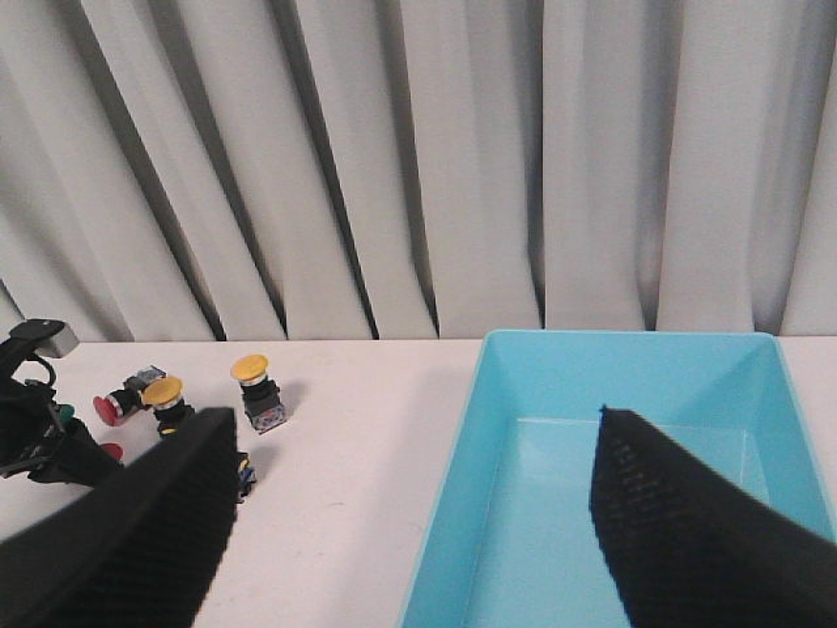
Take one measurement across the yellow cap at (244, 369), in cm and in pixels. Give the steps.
Physical size ~ 3.7 cm
Edge pixels: (232, 373), (267, 362)
Apparent size = sqrt((267 - 232)**2 + (373 - 362)**2) = 37 px
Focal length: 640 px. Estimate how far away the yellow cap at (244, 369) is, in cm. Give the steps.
Distance = focal length * physical size / apparent size = 640 * 3.7 / 37 = 64.0 cm
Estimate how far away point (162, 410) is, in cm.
65.8
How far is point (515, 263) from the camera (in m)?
0.700
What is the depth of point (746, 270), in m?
0.649
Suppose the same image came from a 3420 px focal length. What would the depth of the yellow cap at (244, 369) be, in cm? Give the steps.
Distance = focal length * physical size / apparent size = 3420 * 3.7 / 37 = 342.0 cm
